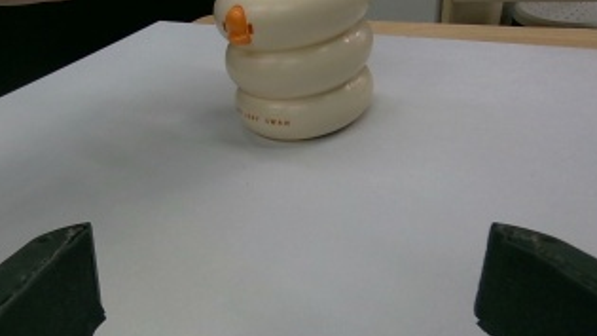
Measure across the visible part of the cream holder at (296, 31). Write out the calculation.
Physical span ≈ 9.1 cm
Edges: (226, 62), (364, 62)
Span in pixels = 364 − 226 = 138 px
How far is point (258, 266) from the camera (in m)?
0.212
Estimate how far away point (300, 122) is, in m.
0.277
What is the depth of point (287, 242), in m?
0.221
